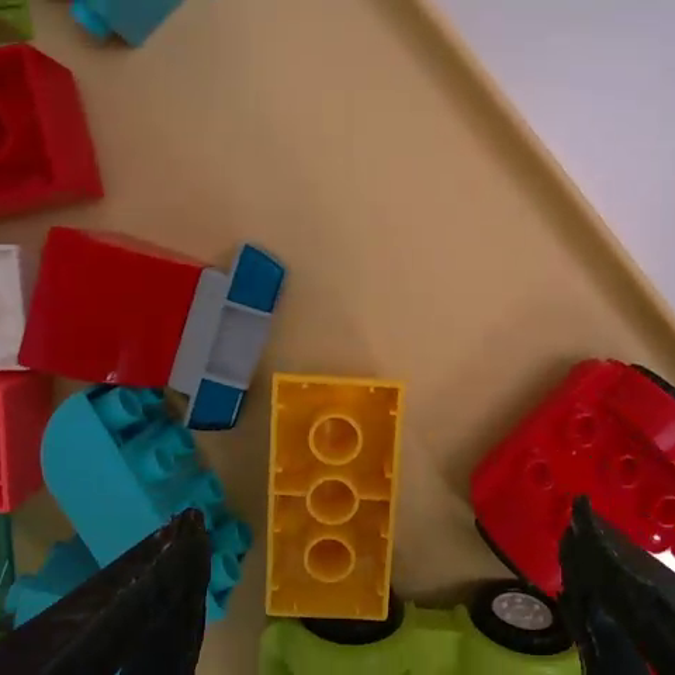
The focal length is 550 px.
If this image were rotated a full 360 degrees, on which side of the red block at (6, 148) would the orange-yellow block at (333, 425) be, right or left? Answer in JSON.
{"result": "right"}
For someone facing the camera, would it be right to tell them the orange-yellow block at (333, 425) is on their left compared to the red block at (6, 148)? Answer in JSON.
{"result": "yes"}
